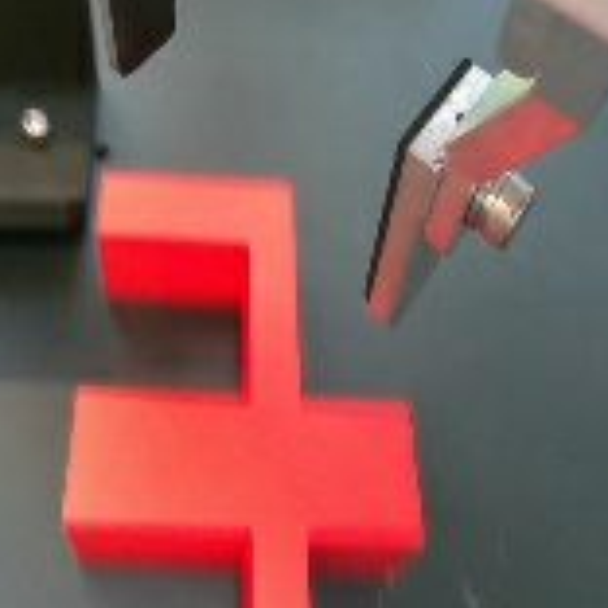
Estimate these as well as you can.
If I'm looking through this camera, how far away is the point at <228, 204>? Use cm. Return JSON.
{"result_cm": 21}
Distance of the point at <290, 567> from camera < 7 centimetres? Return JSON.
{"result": false}
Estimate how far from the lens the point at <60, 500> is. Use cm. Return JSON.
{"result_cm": 19}
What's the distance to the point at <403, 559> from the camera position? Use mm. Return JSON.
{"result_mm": 189}
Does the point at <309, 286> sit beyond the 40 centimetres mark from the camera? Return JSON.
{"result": false}
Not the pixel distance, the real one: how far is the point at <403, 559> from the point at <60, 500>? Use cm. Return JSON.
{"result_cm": 11}
